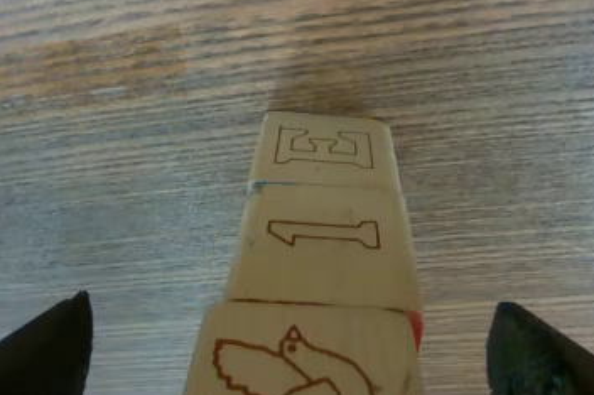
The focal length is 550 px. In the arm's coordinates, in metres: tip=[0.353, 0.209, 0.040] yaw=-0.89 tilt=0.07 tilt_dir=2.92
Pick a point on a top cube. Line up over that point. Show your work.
Top cube: at (319, 151)
Going straight down, the gripper lands at: (302, 172)
Error right in the picture ≈ 0.005 m
Error up in the picture ≈ 0.017 m
Picture right, in the arm's axes = (cos(yaw), sin(yaw)) = (cos(-0.89), sin(-0.89)) = (0.629, -0.777)
Picture up, in the arm's axes = (-sin(yaw), cos(yaw)) = (0.777, 0.629)
Move = error right × picture right + error up × picture up = 0.005 × (0.629, -0.777) + 0.017 × (0.777, 0.629) = (0.016, 0.007) m
Goal = tip + move = (0.353, 0.209) + (0.016, 0.007) = (0.369, 0.216) m
Length of the move = √(0.016² + 0.007²) = 0.017 m
Lined up already (within 0.02 m)? 0.017 < 0.02, so yes
